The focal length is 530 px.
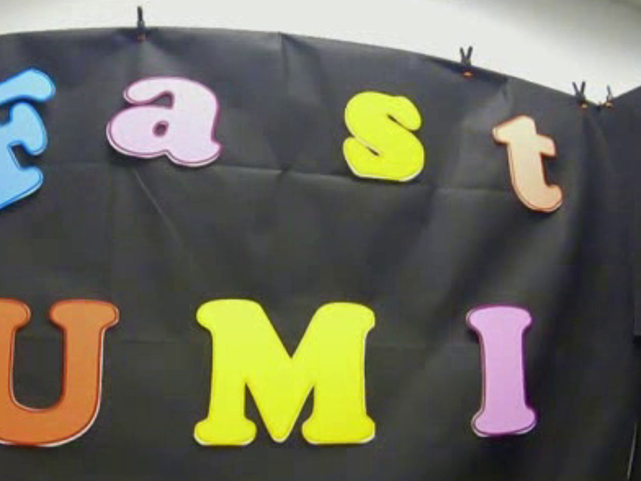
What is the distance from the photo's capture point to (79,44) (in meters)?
0.944

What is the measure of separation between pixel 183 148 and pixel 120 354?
441 millimetres

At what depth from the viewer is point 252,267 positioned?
90.3cm

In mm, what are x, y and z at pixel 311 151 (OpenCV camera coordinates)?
(-11, -198, 1012)

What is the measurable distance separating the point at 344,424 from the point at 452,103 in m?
0.833

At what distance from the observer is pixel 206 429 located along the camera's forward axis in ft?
2.601

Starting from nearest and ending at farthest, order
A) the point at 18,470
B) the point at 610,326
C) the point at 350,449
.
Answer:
the point at 18,470, the point at 350,449, the point at 610,326

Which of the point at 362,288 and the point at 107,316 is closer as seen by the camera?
the point at 107,316

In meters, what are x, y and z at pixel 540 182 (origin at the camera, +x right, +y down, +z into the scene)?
(0.502, -0.173, 1.118)

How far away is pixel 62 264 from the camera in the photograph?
80.5 centimetres

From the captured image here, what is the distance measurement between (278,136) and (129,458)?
724 mm

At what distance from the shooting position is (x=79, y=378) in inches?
29.68

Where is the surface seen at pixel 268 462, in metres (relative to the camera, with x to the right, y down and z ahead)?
(-0.076, 0.424, 0.810)

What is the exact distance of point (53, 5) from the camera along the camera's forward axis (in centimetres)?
95.9

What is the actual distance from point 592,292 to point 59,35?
4.120 ft

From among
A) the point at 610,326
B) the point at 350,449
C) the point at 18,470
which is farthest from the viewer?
the point at 610,326

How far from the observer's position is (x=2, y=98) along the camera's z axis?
848mm

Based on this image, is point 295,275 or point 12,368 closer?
point 12,368

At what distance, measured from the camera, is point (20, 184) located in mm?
820

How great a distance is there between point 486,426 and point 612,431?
12.17 inches

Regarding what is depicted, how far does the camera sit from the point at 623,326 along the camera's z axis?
1007mm

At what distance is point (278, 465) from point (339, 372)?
0.705 ft

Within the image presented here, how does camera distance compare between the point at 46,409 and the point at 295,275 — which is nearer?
the point at 46,409
